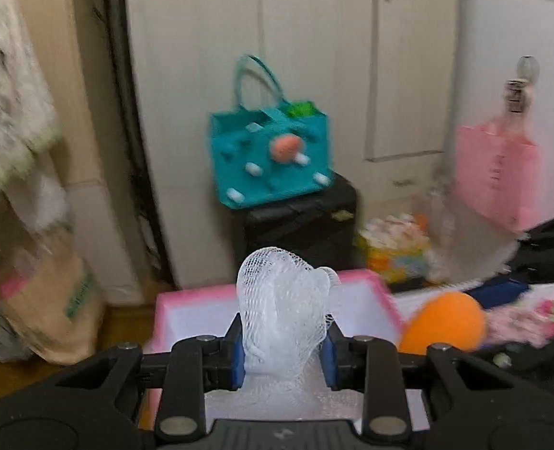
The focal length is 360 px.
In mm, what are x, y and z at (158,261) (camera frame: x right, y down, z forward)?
(-452, 136, 1303)

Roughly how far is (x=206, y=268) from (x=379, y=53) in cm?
90.7

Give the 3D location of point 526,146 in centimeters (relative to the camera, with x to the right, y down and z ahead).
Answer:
(67.0, -21.9, 77.5)

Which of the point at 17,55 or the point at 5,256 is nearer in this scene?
the point at 17,55

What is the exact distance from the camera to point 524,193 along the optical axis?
0.815 meters

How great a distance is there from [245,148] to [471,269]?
38.04 inches

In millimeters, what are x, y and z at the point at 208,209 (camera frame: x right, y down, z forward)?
(-211, -49, 1089)

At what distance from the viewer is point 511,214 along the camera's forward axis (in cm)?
87.1

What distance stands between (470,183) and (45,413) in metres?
1.198

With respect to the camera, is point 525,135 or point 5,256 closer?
point 525,135

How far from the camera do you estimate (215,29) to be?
819 mm

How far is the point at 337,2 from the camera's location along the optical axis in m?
0.862

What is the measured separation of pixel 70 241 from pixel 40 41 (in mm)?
613

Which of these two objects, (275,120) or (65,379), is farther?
(275,120)

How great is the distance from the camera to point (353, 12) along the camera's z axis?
0.887 m

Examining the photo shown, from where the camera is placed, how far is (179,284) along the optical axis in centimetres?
120.2

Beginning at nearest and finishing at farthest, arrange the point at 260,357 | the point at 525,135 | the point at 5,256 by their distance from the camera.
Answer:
the point at 260,357 → the point at 525,135 → the point at 5,256

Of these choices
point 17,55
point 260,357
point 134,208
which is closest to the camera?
point 260,357

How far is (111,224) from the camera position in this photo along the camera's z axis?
1.125m

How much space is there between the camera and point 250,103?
3.113 ft

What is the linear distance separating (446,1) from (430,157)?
59.8 cm

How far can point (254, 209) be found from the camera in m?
0.903

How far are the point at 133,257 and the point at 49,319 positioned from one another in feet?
1.526
